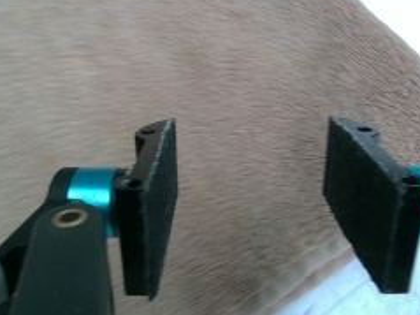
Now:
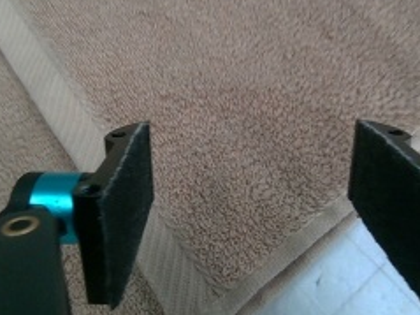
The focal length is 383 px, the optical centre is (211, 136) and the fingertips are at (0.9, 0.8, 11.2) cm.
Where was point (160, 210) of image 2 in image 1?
[180, 208]
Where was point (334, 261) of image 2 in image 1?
[333, 280]
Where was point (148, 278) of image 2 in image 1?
[174, 275]
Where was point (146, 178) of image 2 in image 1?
[174, 175]
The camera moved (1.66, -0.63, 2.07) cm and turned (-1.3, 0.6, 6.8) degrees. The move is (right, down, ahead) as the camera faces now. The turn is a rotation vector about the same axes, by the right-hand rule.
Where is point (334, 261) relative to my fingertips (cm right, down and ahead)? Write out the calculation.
Same point in image 1: (333, 280)
Lens distortion: small
Without the rotation = (333, 280) rotated by (1.3, -0.6, -6.8) degrees = (343, 255)
Disparity in x = 343 - 334 = 9 px, too small to triangulate
Depth by eye ≈ 12.7 cm
Right of the camera = (x - centre x) · depth / focal length = (334 - 211) · 12.7 / 383 = 4.1 cm
Down from the camera = (y - centre y) · depth / focal length = (261 - 136) · 12.7 / 383 = 4.1 cm
From the fingertips = (right, down, depth) - fingertips = (4.1, 4.1, 12.7) - (0.9, 0.8, 11.2) = (3.2, 3.3, 1.5) cm
Would the fingertips close on that exact spot? no
